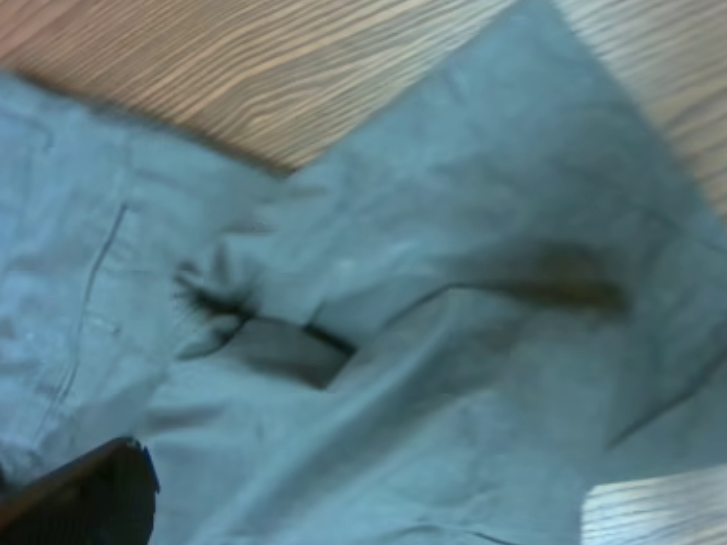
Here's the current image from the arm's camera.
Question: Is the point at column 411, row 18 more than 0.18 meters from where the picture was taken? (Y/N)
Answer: Y

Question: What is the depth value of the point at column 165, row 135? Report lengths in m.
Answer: Approximately 0.335 meters.

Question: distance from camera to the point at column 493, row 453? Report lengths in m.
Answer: Around 0.313 meters.

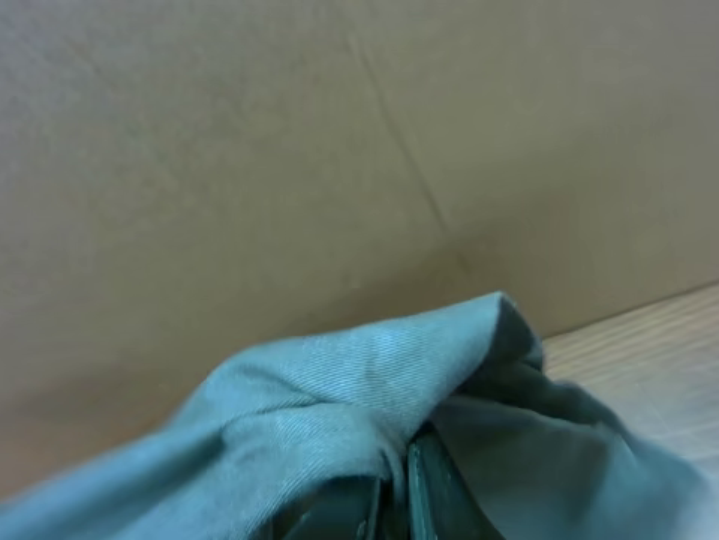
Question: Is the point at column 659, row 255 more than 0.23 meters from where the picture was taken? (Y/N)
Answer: Y

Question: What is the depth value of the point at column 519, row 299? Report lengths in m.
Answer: Approximately 0.484 meters.

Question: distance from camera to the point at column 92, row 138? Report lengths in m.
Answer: Around 0.312 meters.

